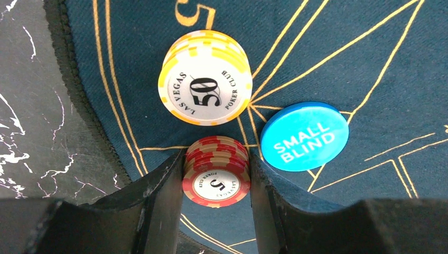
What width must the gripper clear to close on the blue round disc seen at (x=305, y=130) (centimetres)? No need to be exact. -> ~5 cm.
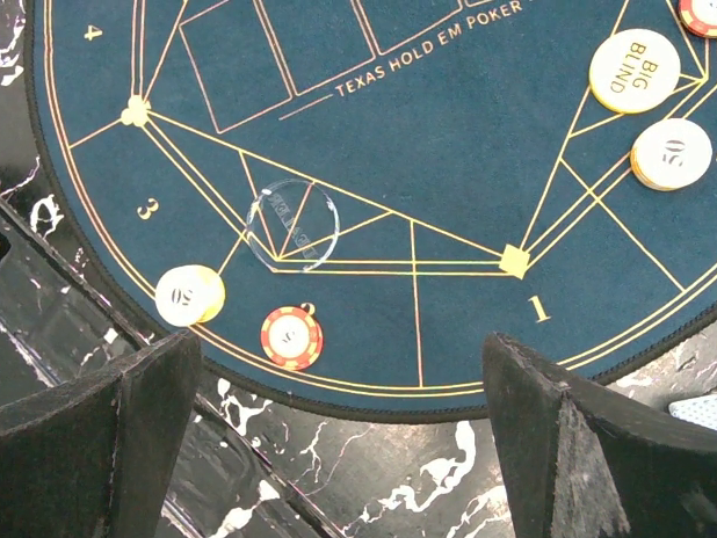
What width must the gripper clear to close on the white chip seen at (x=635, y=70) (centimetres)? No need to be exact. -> ~5 cm.
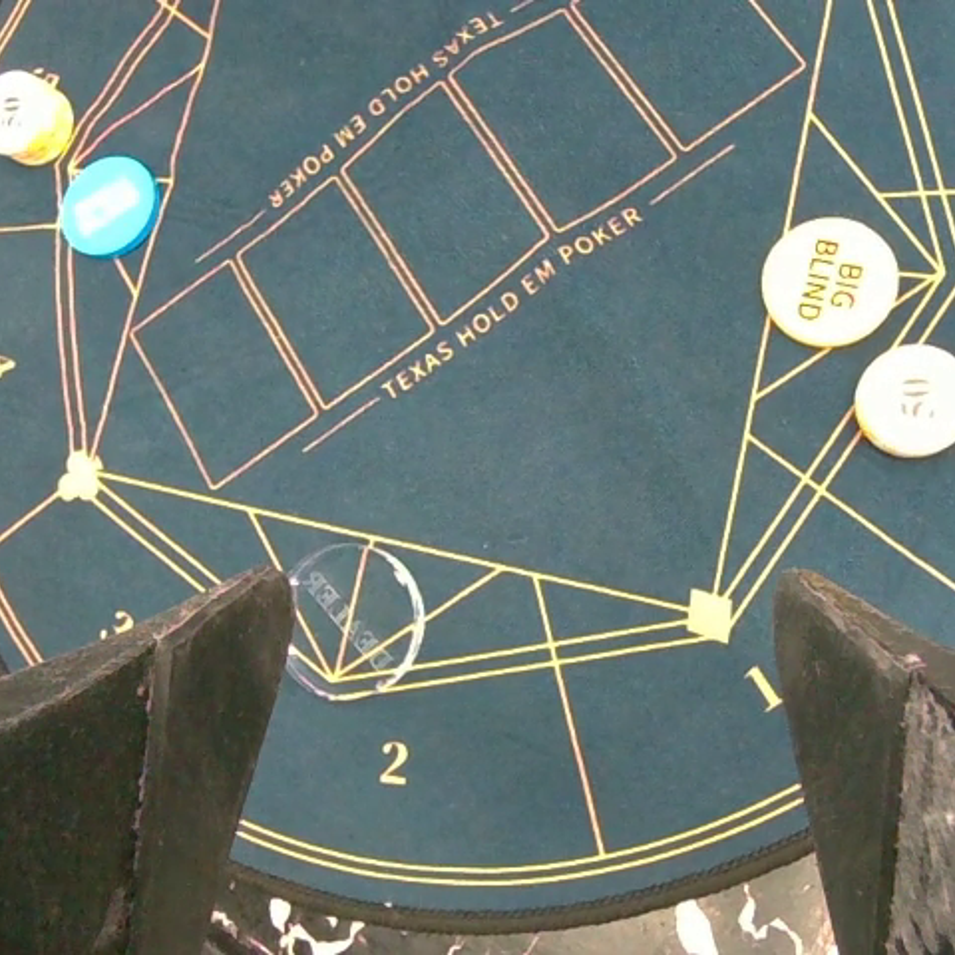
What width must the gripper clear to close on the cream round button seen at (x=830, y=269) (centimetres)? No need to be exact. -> ~5 cm.
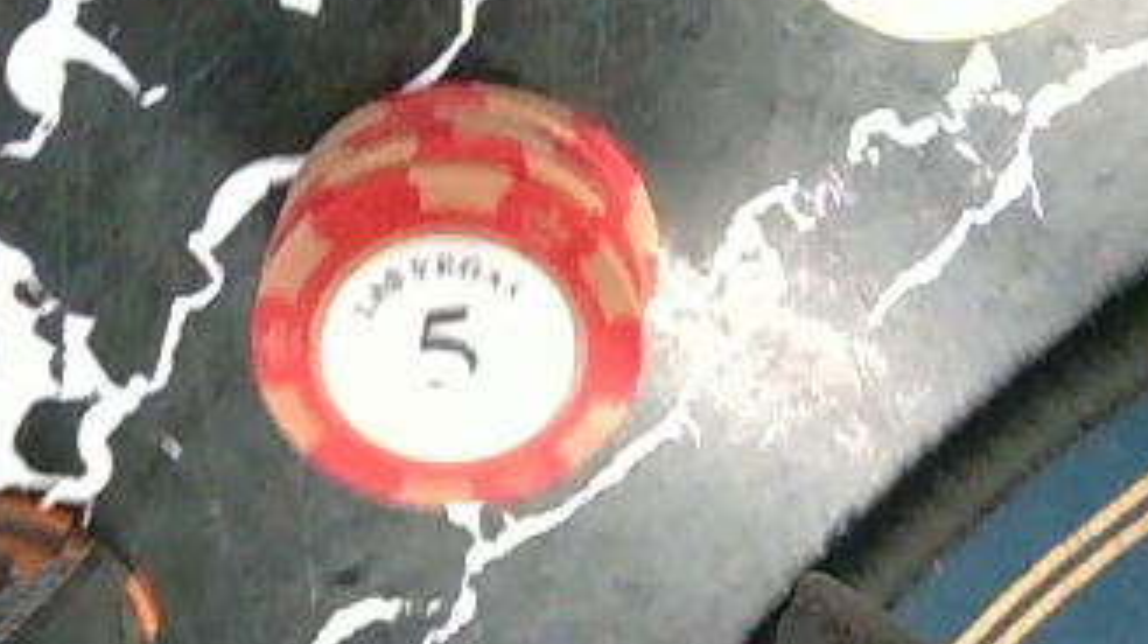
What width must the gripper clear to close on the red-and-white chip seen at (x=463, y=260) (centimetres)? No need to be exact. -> ~4 cm.
